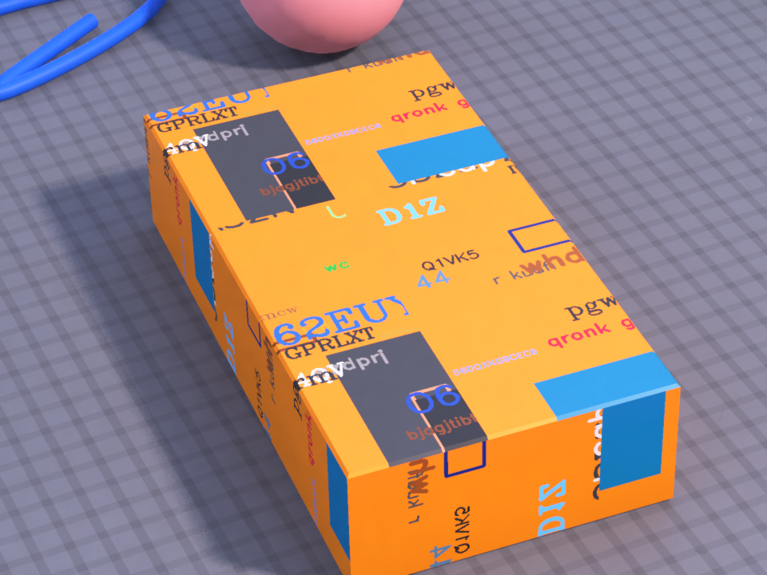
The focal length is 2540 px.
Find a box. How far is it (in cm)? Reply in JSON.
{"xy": [408, 317], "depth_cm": 64.5}
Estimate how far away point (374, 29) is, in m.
0.80
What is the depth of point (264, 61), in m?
0.81
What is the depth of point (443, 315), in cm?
64.5
